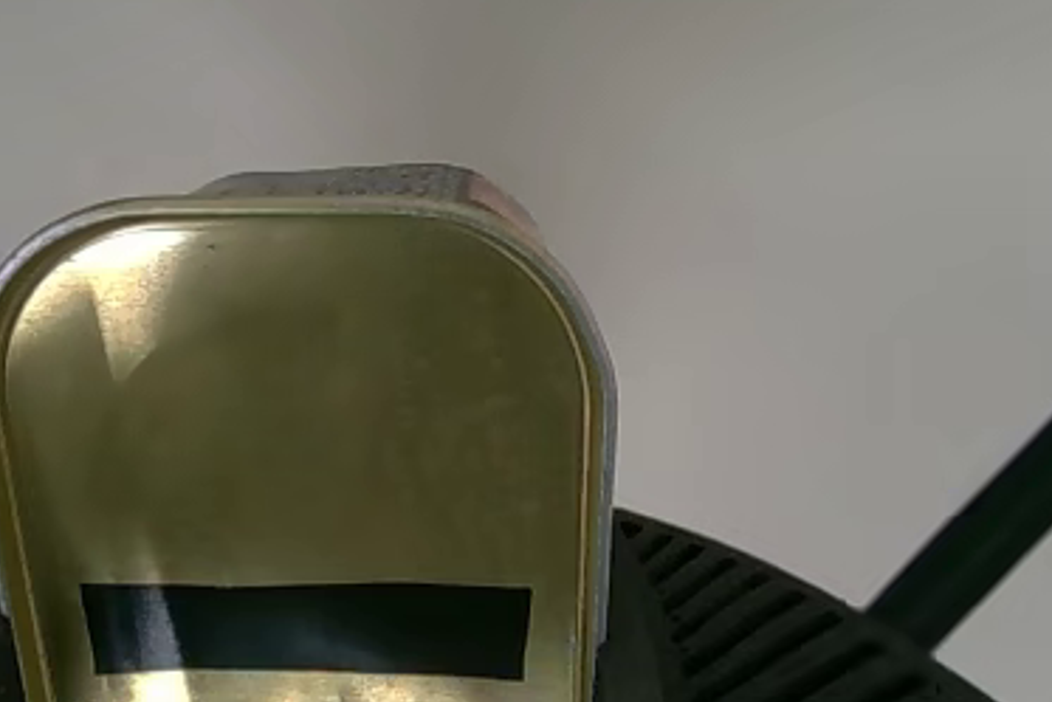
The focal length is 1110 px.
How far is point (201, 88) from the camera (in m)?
0.235
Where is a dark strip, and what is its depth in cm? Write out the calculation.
Position in the image: (303, 627)
Opposite edges: (88, 627), (525, 633)
Size in the image = sqrt((525 - 88)^2 + (633 - 627)^2) = 437 px
Physical size: about 3.9 cm
Depth = focal length * physical size / size in the image = 1110 * 3.9 / 437 = 9.9 cm
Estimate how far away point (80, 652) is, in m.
0.101
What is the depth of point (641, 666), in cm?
9.1
